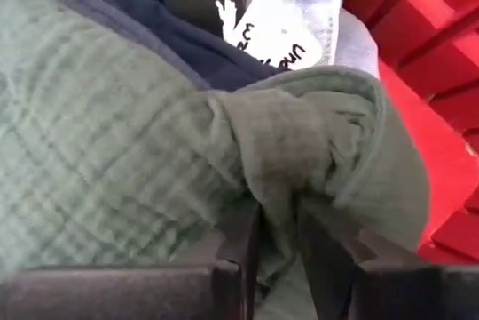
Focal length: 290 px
Operator: the depth at the green garment at (113,155) (inches)? Reply in plain English.
Robot: The green garment at (113,155) sits about 3.5 inches away.
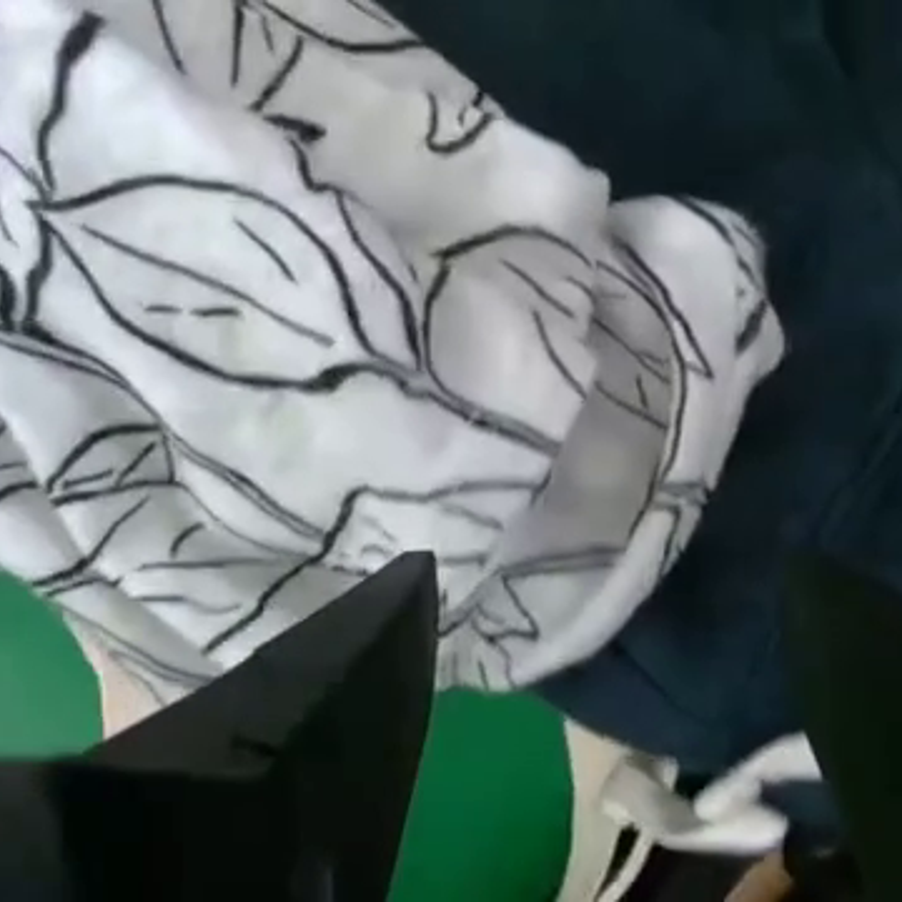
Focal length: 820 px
Operator: the depth at the white printed garment at (219,326) (inches)? Reply in plain English.
Robot: The white printed garment at (219,326) sits about 4.7 inches away.
